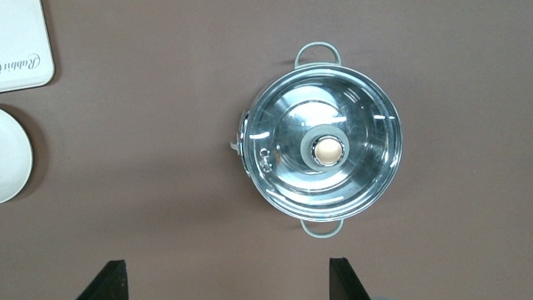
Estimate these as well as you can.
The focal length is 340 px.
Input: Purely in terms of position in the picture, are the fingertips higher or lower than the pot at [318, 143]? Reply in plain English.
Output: In the picture, the fingertips appear lower than the pot at [318, 143].
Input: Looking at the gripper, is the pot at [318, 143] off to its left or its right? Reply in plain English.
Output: I'd say right.
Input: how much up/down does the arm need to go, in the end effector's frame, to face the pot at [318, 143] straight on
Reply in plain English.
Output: Looks like 19 millimeters up.
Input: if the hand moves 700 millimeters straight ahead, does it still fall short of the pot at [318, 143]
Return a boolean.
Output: False
